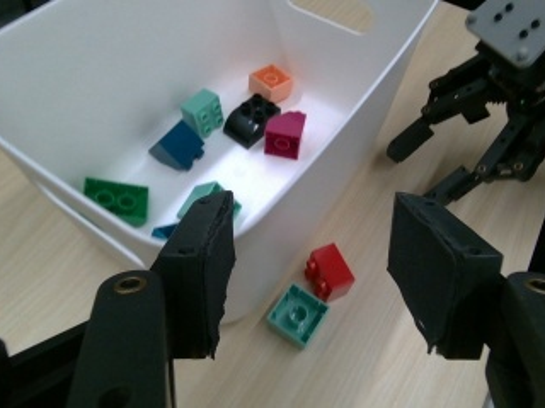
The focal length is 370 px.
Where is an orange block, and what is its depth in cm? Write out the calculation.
Position in the image: (271, 82)
Edge pixels: (252, 73), (290, 91)
Span in pixels = √((290 − 252)² + (91 − 73)²) = 42 px
True span ≈ 4.2 cm
Distance = focal length × true span ÷ span in pixels = 370 × 4.2 ÷ 42 = 37.0 cm
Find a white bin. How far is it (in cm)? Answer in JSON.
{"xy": [74, 85], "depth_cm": 24.4}
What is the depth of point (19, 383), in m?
0.060
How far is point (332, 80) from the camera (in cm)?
35.5
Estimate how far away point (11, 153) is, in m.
0.157
